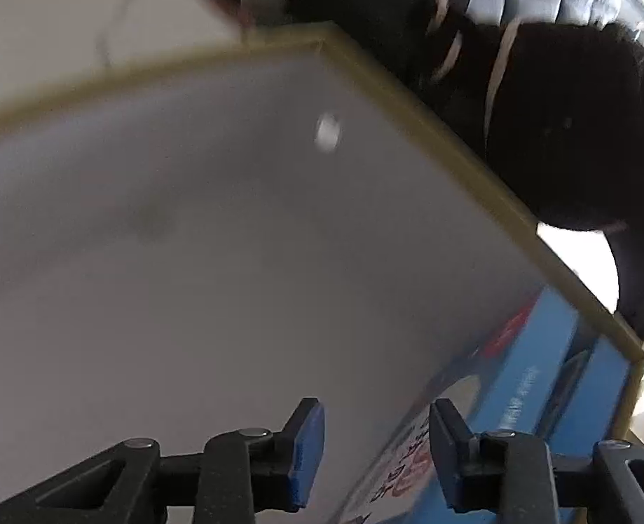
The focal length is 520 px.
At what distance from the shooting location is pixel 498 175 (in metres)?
0.82

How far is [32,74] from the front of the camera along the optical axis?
0.32 metres

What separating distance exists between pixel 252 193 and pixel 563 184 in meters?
0.60

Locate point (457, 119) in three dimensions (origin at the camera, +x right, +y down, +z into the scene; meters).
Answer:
(0.218, -0.235, 0.817)

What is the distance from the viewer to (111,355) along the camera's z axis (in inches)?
9.24

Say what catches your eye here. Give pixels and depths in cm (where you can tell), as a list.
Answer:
- cardboard box (443,131)
- blue box (513,384): 18.0 cm

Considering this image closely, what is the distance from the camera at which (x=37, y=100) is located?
0.16 m

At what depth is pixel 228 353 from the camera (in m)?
0.26

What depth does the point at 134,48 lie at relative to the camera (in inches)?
14.66

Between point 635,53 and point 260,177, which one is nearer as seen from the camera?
point 260,177

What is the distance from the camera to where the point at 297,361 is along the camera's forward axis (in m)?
0.28

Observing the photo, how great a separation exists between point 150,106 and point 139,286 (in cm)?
9.6

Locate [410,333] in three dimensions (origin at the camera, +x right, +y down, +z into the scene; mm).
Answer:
(54, 43, 312)

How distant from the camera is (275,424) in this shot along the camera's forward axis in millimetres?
250

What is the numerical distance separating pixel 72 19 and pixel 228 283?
10.81 inches

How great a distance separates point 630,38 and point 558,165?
0.27 m

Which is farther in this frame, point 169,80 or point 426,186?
point 426,186

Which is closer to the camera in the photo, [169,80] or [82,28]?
[169,80]
